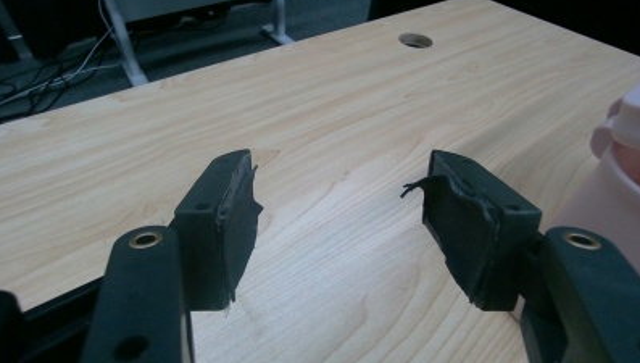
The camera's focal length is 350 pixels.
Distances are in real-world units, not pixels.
### Can you measure the point at (218, 5) to the point at (187, 129)? Tell me briefly.
Straight-line distance, the point at (218, 5) to the point at (187, 129): 1.842m.

### Would you say the point at (152, 131) sits under 0.69m away from the camera? Yes or no?
Yes

### How far away does the point at (411, 128) sit from the point where this was shot? Answer in a sentence.
From the look of it, the point at (411, 128) is 0.367m from the camera.

### I need to know which of the point at (218, 5) and the point at (187, 129) is farther from the camera. Answer in a sentence.
In this photo, of the point at (218, 5) and the point at (187, 129), the more distant one is the point at (218, 5).

### Could you estimate how far the point at (585, 155) is from the camera? Answer in a sentence.
The distance between the lens and the point at (585, 155) is 0.354m.

### Please give distance of the point at (587, 260) from the point at (585, 155). Answer in a sentence.
The point at (587, 260) and the point at (585, 155) are 0.366m apart.

